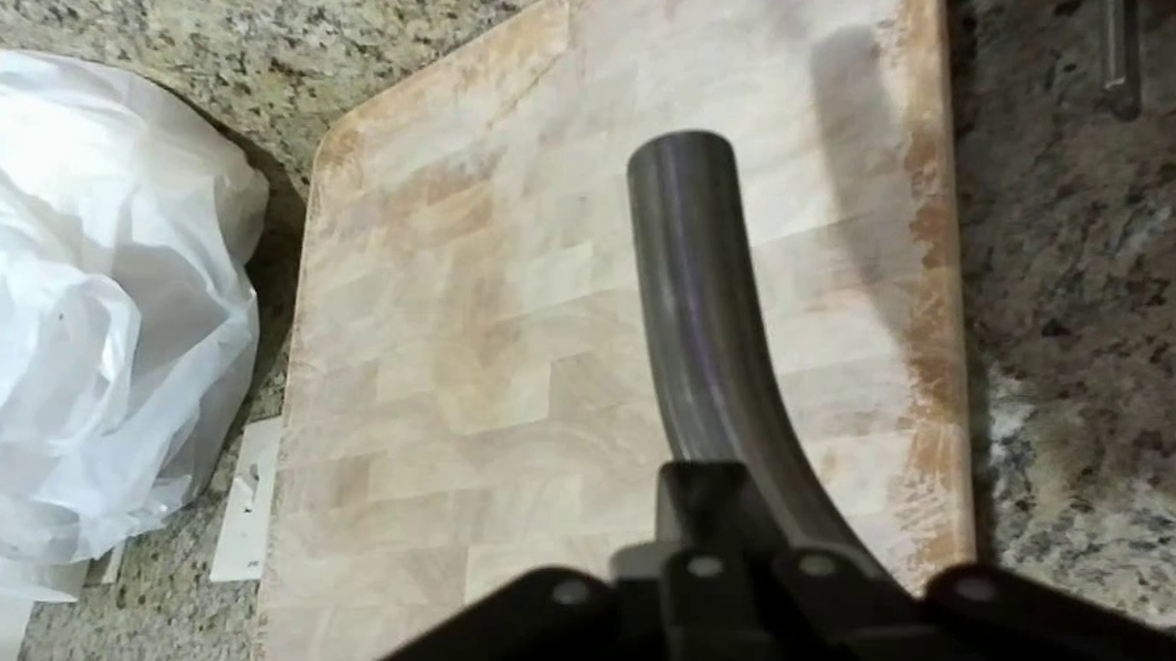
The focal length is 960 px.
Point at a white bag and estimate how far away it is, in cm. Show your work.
Location: (62, 201)
Opposite edges: (48, 563), (64, 58)
Span in pixels = √((64 - 48)² + (563 - 58)²) = 505 px
Physical span ≈ 31.2 cm
Depth = focal length × physical span / span in pixels = 960 × 31.2 / 505 = 59.3 cm
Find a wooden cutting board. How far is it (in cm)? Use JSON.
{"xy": [471, 440], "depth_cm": 43.1}
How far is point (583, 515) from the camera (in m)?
0.38
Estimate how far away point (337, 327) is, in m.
0.53
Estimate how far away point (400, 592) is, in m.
0.44
